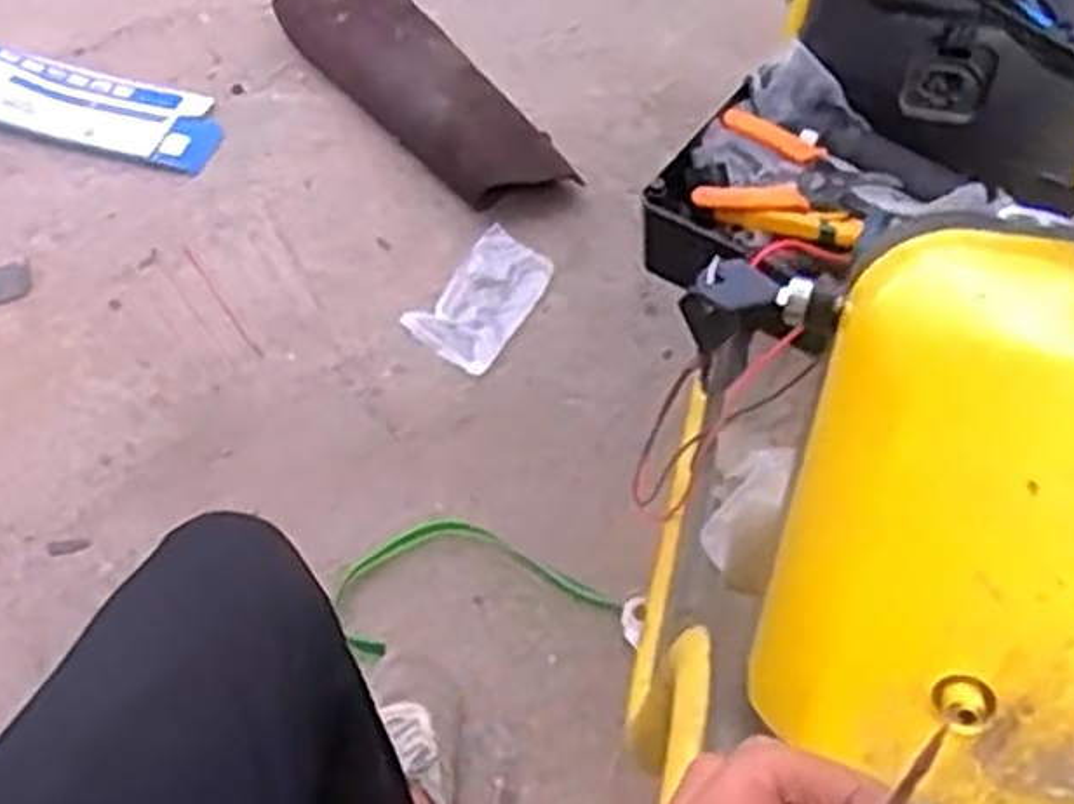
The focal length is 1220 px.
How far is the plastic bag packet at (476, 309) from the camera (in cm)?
147.3
